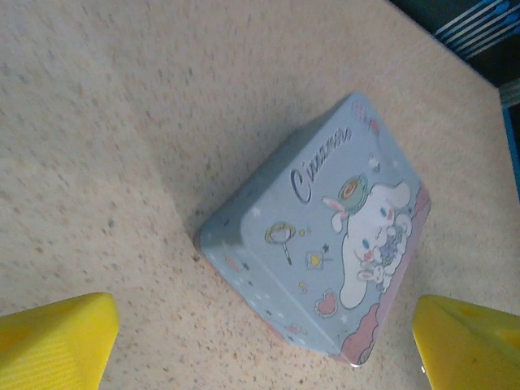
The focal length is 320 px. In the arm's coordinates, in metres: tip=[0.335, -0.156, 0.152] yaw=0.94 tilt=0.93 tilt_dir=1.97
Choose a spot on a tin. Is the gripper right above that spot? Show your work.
Tin: pixel (325, 236)
Spot straight below the gripper: (140, 296)
Offset right in the image ≈ 0.093 m
Offset up in the image ≈ 0.039 m
Image right, in the arm's axes = (cos(yaw), sin(yaw)) = (cos(0.94), sin(0.94)) = (0.590, 0.808)
Image up, in the arm's axes = (-sin(yaw), cos(yaw)) = (-0.808, 0.590)
Move = offset right × image right + offset up × image up = 0.093 × (0.590, 0.808) + 0.039 × (-0.808, 0.590) = (0.023, 0.098) m
Target = tip + move = (0.335, -0.156) + (0.023, 0.098) = (0.358, -0.058) m
Distance to move = √(0.023² + 0.098²) = 0.101 m
Lined up (within 0.02 m)? 0.101 ≥ 0.02, so no
